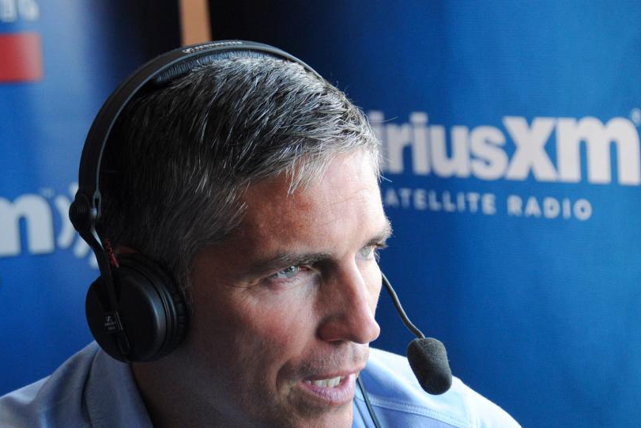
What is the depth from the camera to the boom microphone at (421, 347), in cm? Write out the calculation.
Opposite edges: (385, 275), (424, 390)
True size across the view ≈ 8.5 cm
Apparent size = √((424 − 385)² + (390 − 275)²) = 121 px
Focal length ≈ 2320 px
Depth = focal length × true size ÷ apparent size = 2320 × 8.5 ÷ 121 = 163.0 cm
